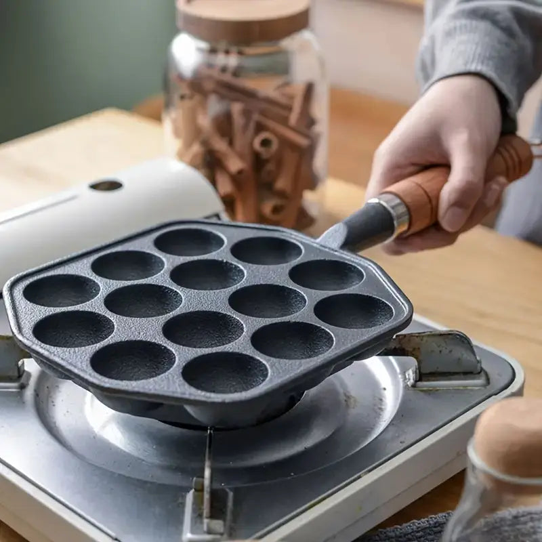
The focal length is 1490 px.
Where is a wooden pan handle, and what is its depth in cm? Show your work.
Location: (436, 178)
Edges: (405, 204), (530, 148)
Apparent size = sqrt((530 - 405)**2 + (204 - 148)**2) = 137 px
Real size ~ 9.7 cm
Distance from the camera = focal length * real size / apparent size = 1490 * 9.7 / 137 = 105.5 cm
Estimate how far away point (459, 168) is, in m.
1.056
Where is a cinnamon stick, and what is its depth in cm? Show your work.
Location: (247, 155)
Edges: (240, 103), (248, 221)
Apparent size = sqrt((248 - 240)**2 + (221 - 103)**2) = 118 px
Real size ~ 9.5 cm
Distance from the camera = focal length * real size / apparent size = 1490 * 9.5 / 118 = 120.0 cm
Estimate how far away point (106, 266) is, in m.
0.949
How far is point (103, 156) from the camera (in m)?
1.343
